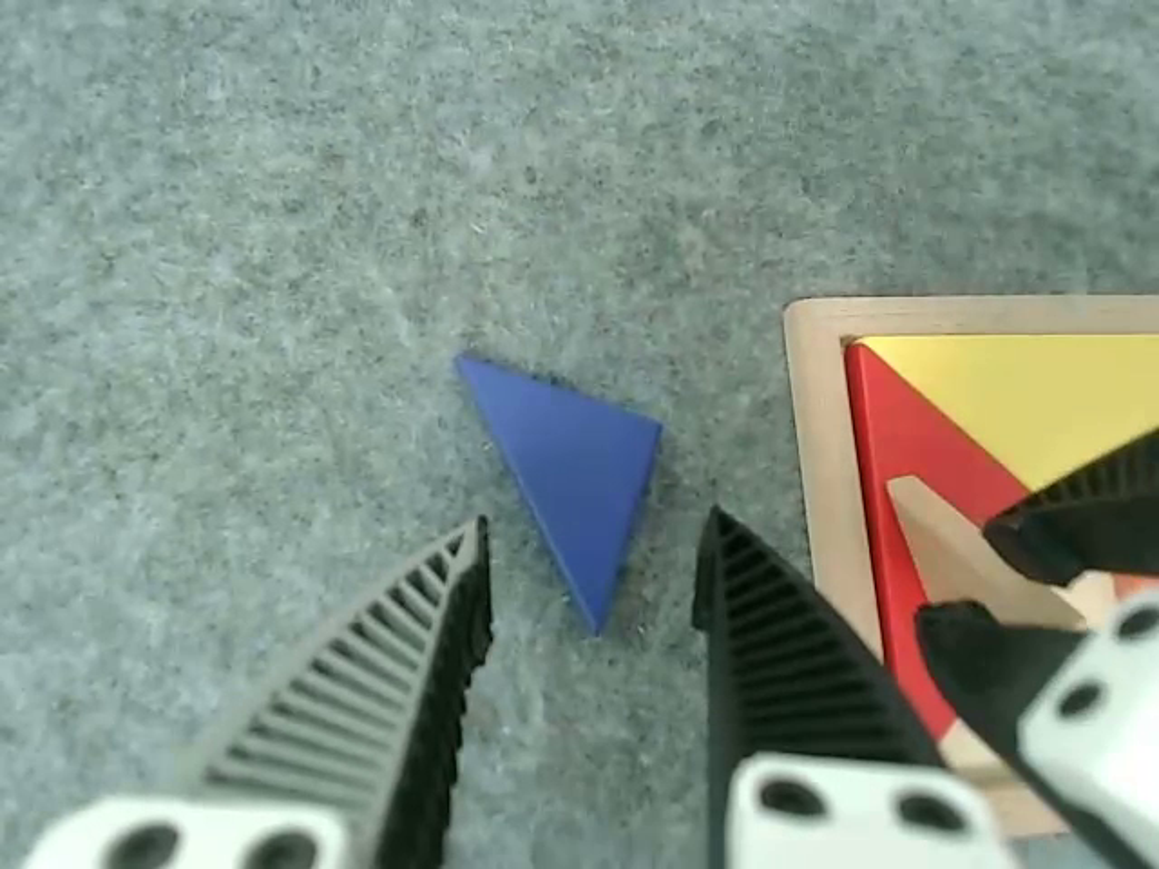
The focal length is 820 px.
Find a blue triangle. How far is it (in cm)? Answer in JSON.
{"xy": [571, 473], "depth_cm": 17.5}
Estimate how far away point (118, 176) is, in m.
0.19
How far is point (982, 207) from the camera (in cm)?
21.7
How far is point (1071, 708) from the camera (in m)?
0.08
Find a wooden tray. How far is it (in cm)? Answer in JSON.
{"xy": [817, 437], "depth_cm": 18.9}
